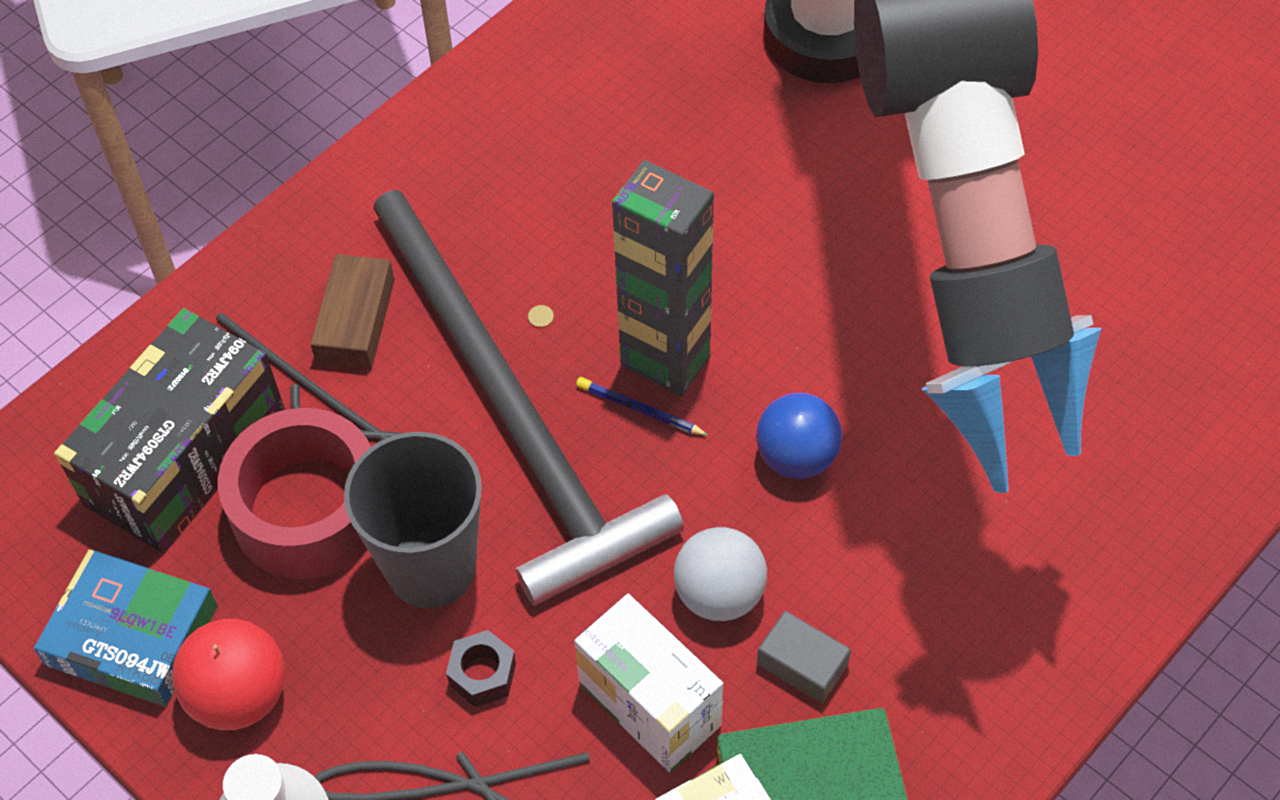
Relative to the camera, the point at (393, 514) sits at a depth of 1.26m.
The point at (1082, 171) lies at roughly 1.43m from the camera.
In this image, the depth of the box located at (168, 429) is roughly 1.25m.
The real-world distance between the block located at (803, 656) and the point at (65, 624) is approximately 0.46m.
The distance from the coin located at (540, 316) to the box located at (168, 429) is 0.27m.
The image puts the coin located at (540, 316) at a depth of 1.37m.
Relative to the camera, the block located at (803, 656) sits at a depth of 1.21m.
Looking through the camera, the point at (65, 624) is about 1.23m away.
